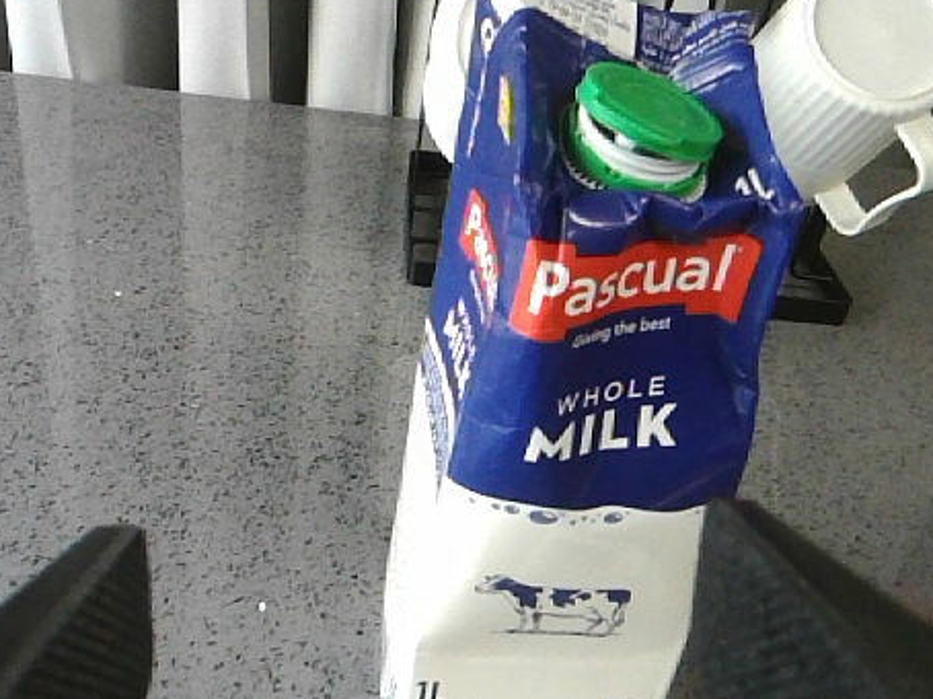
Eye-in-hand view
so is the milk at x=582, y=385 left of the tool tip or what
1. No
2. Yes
1.
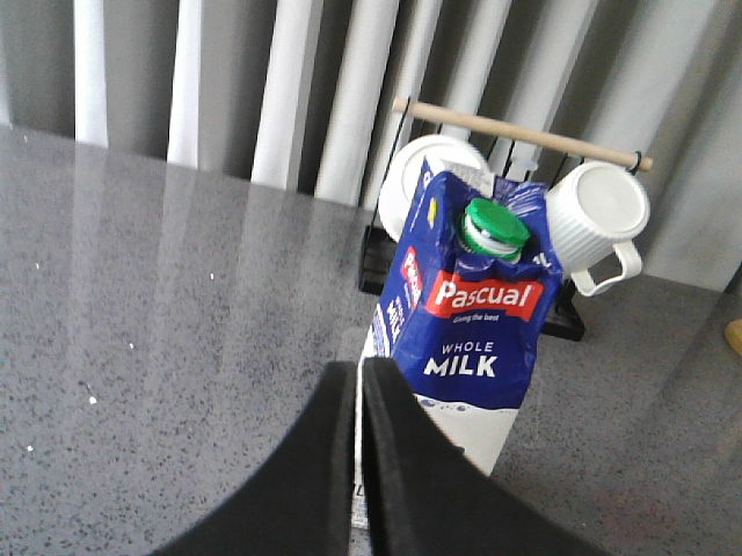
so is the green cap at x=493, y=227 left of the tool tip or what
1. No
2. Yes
1.
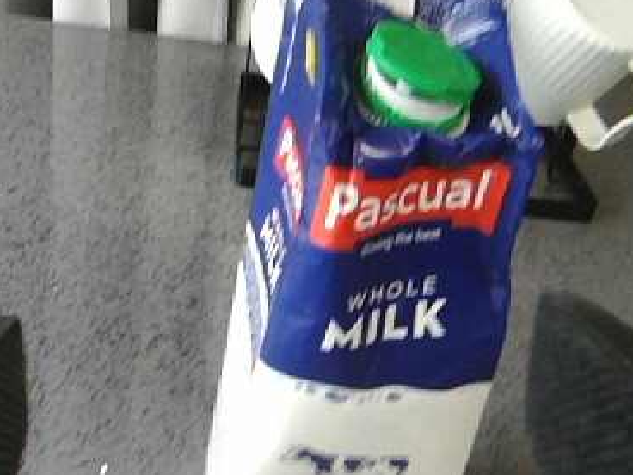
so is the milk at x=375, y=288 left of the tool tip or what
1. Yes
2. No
2.
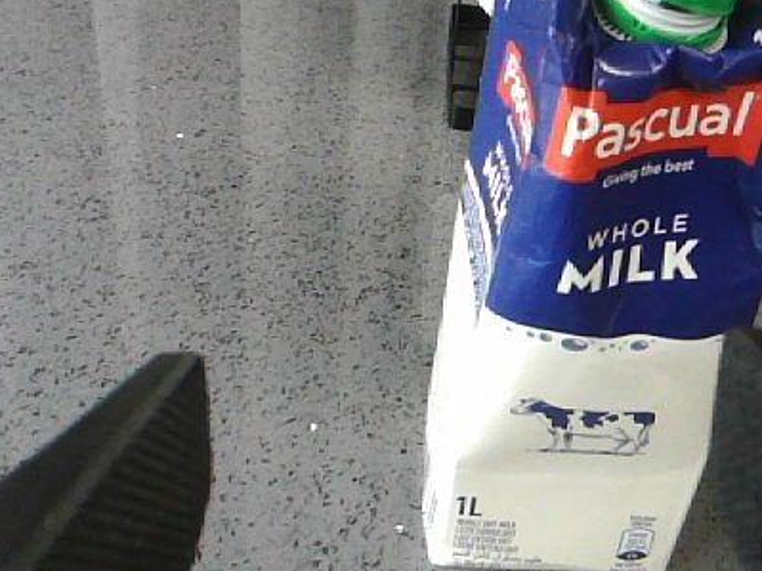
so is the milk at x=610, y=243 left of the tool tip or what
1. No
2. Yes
1.
